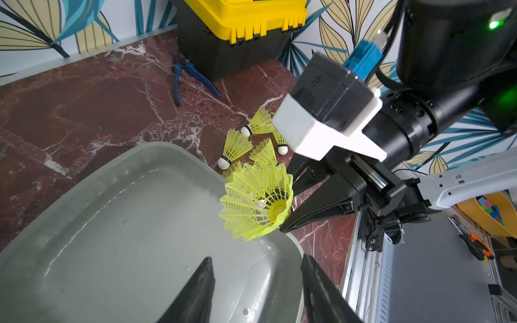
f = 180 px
Input: Would moving the gripper 43 mm in its pointing direction leave it still before the neon yellow shuttlecock at pixel column 257, row 200? True or false?
Output: True
Input: How far do I need to slide sideways to line up with the storage box at pixel column 232, row 34? (in millimetres)
Output: Close to 51 mm left.
Input: Robot, is the tray at pixel column 103, row 260 under 410 mm from your finger tips? True or false?
Output: True
Input: Forward distance along the gripper's axis, fingertips to the storage box at pixel column 232, row 34? (in millimetres)
Output: 372 mm in the pointing direction.
